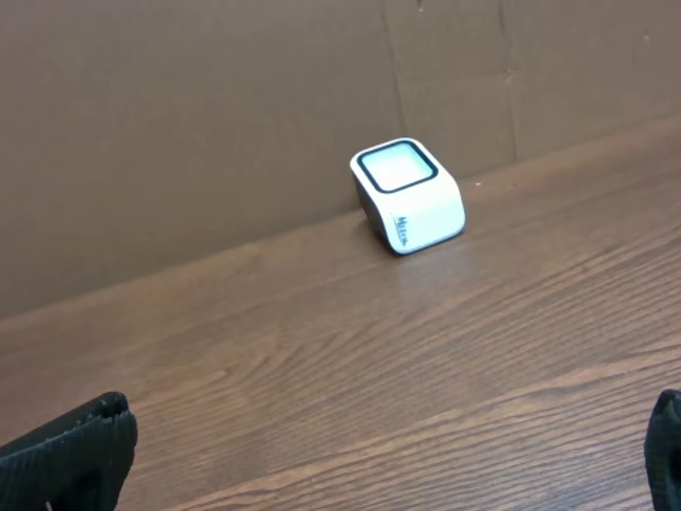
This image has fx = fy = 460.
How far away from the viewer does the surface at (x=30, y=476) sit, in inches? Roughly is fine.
Around 3 inches.

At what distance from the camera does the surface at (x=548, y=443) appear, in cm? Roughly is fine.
About 26 centimetres from the camera.

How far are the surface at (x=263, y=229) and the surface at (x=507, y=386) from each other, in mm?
Roughly 426 millimetres in a straight line.

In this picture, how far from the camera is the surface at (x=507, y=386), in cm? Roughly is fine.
It's 31 centimetres away.

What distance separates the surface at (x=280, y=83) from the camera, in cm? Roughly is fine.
Estimated at 56 centimetres.

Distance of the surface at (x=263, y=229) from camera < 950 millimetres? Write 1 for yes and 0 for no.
1

